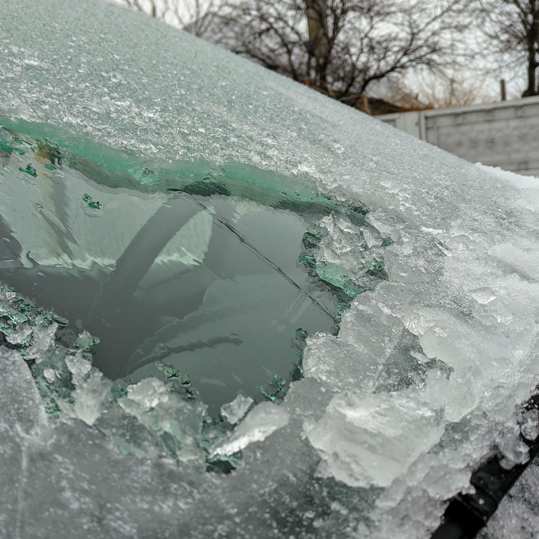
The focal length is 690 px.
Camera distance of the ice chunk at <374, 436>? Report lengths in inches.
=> Maybe 15.7 in.
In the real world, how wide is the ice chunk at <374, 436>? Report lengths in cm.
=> I'd say 7.5 cm.
